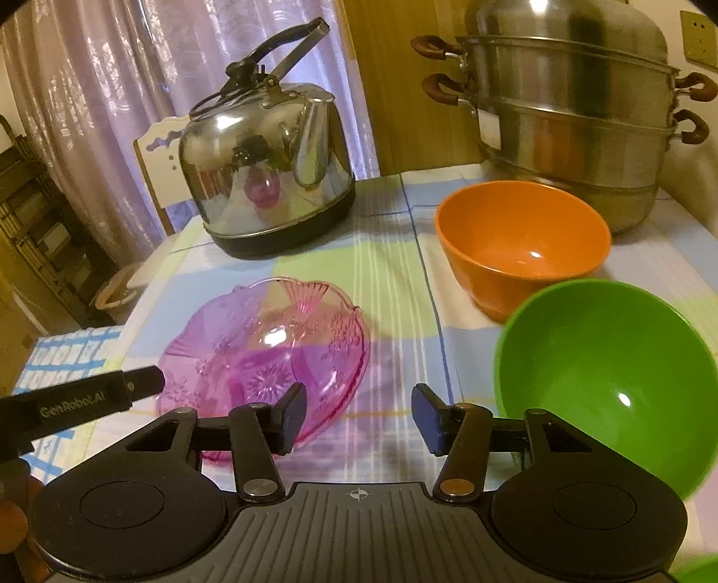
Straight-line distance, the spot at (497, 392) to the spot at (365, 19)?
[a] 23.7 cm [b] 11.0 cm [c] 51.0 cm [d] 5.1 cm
[c] 51.0 cm
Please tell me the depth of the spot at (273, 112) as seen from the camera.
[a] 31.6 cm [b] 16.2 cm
[a] 31.6 cm
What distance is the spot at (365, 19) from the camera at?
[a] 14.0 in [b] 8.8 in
[a] 14.0 in
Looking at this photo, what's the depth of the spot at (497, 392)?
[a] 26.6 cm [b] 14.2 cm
[b] 14.2 cm
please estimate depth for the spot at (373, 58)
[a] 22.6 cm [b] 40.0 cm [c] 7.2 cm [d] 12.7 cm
[b] 40.0 cm
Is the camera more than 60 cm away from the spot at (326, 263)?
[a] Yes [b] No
[b] No
